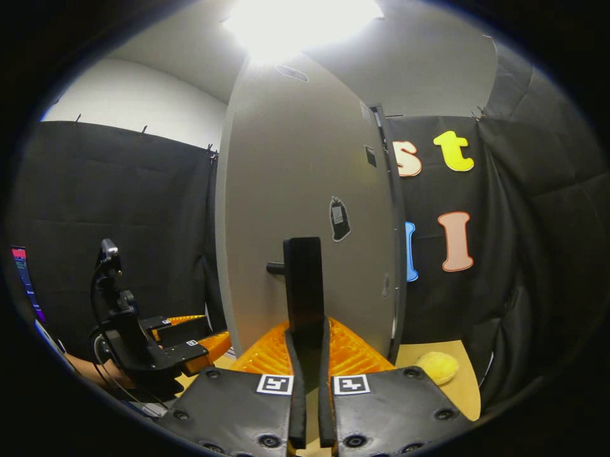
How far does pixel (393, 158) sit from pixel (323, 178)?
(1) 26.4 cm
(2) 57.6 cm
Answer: (1) 26.4 cm
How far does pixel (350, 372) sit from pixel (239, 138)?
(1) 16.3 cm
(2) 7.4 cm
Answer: (1) 16.3 cm
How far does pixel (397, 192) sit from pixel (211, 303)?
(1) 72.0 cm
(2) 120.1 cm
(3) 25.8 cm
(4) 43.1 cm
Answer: (2) 120.1 cm
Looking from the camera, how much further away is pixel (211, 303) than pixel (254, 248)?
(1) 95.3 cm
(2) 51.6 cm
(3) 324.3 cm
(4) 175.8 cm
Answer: (1) 95.3 cm
